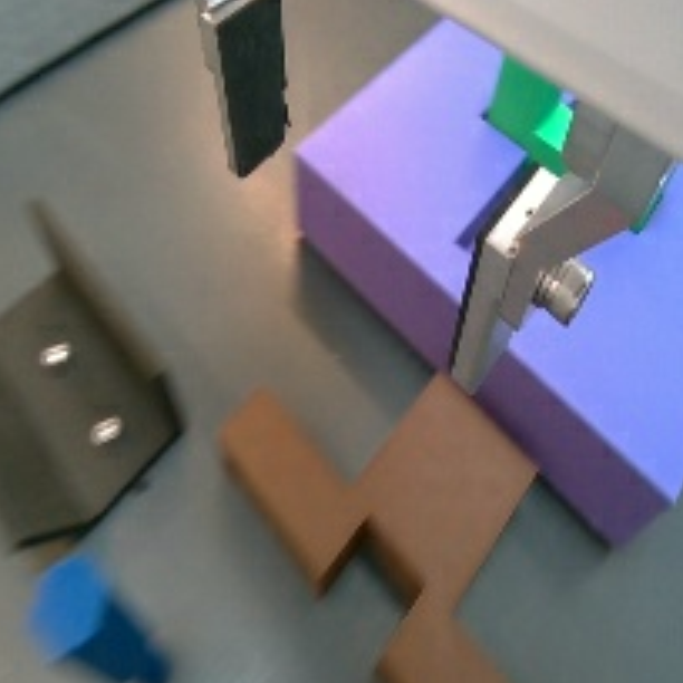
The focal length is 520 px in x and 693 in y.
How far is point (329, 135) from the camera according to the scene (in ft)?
1.01

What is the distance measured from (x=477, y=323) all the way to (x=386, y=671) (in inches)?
5.43

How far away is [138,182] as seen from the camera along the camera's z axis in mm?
360

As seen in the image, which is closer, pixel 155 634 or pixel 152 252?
pixel 155 634

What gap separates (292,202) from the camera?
1.176 ft

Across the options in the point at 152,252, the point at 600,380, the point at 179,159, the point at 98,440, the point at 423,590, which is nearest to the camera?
the point at 423,590

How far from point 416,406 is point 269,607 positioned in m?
0.10

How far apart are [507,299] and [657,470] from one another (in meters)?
0.15

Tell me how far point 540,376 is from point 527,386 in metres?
0.01

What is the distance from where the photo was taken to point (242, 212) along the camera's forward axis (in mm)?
352

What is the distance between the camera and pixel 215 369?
299 millimetres

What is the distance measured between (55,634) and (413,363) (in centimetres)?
21.2

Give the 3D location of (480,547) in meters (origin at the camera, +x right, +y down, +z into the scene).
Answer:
(0.062, 0.069, 0.233)

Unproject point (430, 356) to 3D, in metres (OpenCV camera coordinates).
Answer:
(0.050, 0.006, 0.299)

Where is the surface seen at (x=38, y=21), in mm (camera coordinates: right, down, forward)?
(-233, -185, 393)

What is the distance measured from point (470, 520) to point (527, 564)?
0.05 m

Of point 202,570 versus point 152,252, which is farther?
point 152,252

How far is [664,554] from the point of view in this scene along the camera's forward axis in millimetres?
267

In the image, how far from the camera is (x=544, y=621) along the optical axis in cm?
25.0

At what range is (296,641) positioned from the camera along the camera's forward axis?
0.786ft

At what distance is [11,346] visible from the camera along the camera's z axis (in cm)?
29.0

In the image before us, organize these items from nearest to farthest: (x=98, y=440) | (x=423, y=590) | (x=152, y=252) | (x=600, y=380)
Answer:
(x=423, y=590) < (x=600, y=380) < (x=98, y=440) < (x=152, y=252)

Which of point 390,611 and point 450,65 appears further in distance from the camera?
point 450,65
